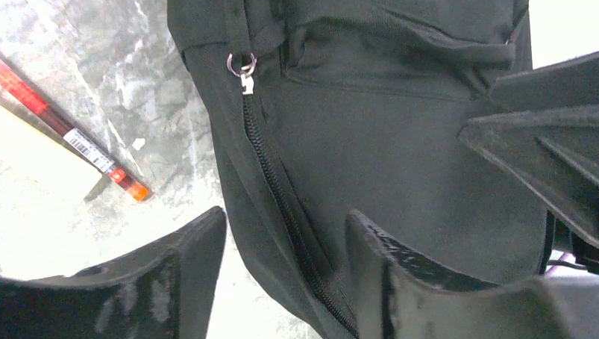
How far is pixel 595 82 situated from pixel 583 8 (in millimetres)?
467

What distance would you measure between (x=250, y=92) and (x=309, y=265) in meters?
0.09

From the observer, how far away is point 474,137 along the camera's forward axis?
16.4cm

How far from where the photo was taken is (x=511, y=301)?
0.03 metres

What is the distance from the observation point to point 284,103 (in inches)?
7.60

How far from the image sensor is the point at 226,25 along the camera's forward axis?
14.2 centimetres

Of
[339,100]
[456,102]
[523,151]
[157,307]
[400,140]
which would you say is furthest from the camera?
[456,102]

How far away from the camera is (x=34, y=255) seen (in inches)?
7.64

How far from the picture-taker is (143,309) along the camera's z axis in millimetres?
61

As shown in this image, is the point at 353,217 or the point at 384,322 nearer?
the point at 384,322

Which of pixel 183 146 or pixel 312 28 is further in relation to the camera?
pixel 183 146

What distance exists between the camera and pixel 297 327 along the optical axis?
0.926 feet

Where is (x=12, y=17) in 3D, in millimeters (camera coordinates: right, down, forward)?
(-166, -88, 185)

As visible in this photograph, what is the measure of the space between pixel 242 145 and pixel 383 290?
9.9cm

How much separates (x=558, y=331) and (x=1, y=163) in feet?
0.83

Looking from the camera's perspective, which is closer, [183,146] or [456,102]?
[183,146]

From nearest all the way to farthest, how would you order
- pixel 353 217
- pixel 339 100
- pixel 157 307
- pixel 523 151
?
pixel 157 307, pixel 353 217, pixel 523 151, pixel 339 100

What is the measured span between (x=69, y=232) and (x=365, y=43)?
22.1 cm

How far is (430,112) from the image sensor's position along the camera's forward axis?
266 mm

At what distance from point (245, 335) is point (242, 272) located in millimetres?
53

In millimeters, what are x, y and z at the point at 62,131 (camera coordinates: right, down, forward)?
(-143, -23, 192)

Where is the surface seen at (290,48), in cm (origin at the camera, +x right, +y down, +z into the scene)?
(-0.5, -6.4, 17.2)

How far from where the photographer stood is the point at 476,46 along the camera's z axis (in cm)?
23.8
